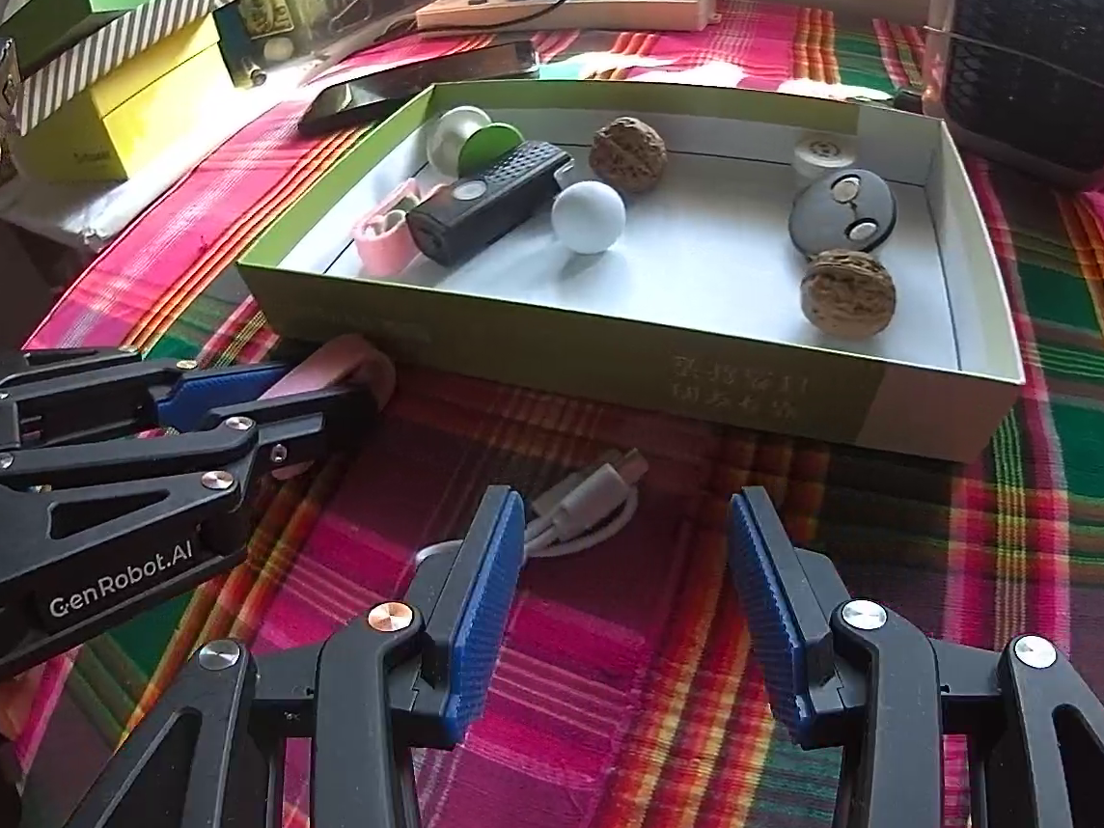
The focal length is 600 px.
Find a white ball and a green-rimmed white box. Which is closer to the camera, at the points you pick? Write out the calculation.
White ball: pixel (589, 212), depth ≈ 20.2 cm
Green-rimmed white box: pixel (567, 317), depth ≈ 14.5 cm
Comparison: 14.5 < 20.2
Closer: green-rimmed white box
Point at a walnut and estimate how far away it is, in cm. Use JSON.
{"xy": [846, 291], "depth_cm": 16.5}
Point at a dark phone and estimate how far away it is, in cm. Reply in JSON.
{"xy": [353, 104], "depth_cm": 32.6}
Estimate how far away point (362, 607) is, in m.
0.13
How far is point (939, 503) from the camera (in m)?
0.14
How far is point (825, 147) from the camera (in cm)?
22.2
